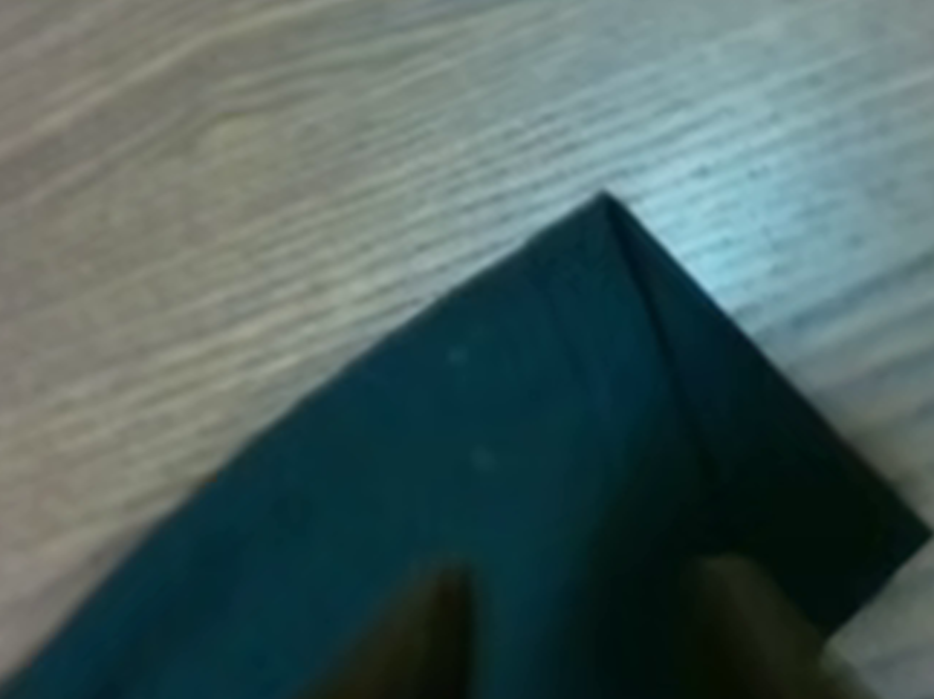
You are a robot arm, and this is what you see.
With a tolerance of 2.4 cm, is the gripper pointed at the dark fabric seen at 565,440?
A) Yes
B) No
B
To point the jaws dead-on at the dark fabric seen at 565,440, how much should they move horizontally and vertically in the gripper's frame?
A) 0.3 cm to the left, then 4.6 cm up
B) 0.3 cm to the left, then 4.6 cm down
B
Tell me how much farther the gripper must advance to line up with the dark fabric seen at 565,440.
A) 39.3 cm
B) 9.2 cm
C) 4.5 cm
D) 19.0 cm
B
